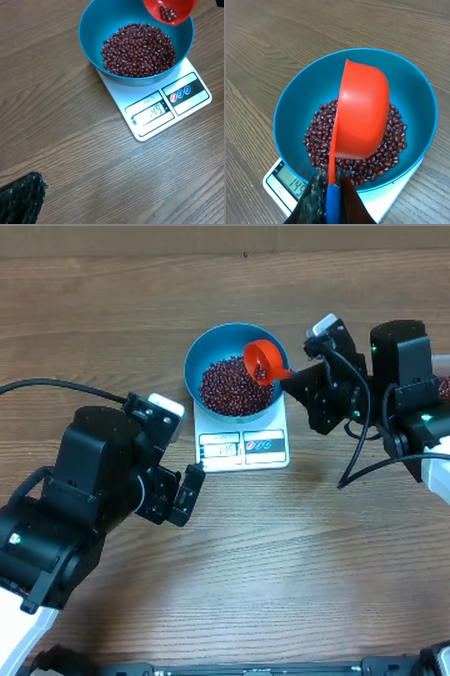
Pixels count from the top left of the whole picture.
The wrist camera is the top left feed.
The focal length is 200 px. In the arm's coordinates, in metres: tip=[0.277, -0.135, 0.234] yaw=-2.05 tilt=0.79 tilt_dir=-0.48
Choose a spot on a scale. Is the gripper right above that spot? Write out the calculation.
Scale: at (192, 93)
Where the gripper would land: (140, 183)
Error right in the picture ≈ 0.089 m
Error up in the picture ≈ 0.150 m
Picture right, in the arm's axes = (cos(yaw), sin(yaw)) = (cos(-2.05), sin(-2.05)) = (-0.461, -0.887)
Picture up, in the arm's axes = (-sin(yaw), cos(yaw)) = (0.887, -0.461)
Move = error right * picture right + error up * picture up = 0.089 * (-0.461, -0.887) + 0.150 * (0.887, -0.461) = (0.092, -0.148) m
Target = tip + move = (0.277, -0.135) + (0.092, -0.148) = (0.369, -0.283) m
Length of the move = sqrt(0.092^2 + (-0.148)^2) = 0.174 m
Lined up (within 0.02 m)? 0.174 >= 0.02, so no
